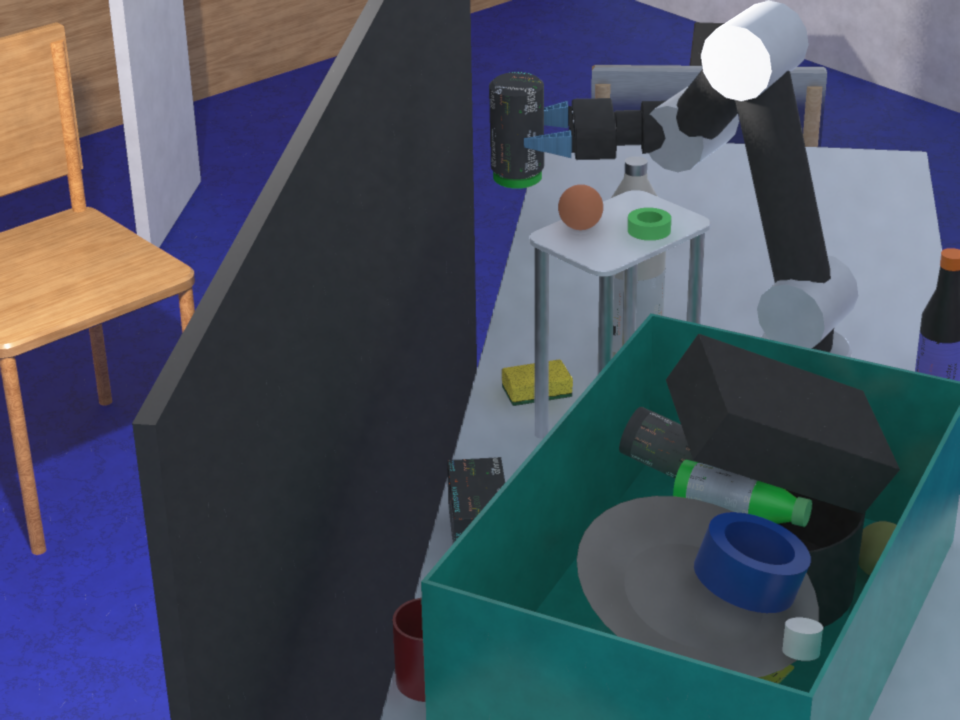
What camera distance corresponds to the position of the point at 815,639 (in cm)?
184.6

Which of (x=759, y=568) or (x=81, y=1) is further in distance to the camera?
(x=81, y=1)

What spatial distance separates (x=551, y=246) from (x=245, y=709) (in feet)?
2.313

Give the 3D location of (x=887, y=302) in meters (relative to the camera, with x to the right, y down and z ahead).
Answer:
(0.603, -0.085, 2.772)

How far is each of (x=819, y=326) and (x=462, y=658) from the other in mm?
863

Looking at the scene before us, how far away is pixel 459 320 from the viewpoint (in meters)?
3.316

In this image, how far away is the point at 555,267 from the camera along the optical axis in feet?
9.461

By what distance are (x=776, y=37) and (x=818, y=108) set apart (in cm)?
100.8

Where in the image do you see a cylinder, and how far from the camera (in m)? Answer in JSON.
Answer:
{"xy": [802, 639], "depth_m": 1.843}

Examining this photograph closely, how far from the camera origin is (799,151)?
2459 millimetres

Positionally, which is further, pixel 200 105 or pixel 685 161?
pixel 200 105

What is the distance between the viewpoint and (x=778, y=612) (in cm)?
193.0

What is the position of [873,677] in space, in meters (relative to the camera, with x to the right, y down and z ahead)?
(0.411, 0.332, 1.955)

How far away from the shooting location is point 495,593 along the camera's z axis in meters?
2.020

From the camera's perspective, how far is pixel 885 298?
278.2 cm

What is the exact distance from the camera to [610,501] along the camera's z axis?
2.306 m

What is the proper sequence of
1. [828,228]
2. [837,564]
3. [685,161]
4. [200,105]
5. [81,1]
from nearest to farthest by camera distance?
[837,564] < [685,161] < [828,228] < [81,1] < [200,105]

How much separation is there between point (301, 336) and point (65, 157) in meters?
1.804
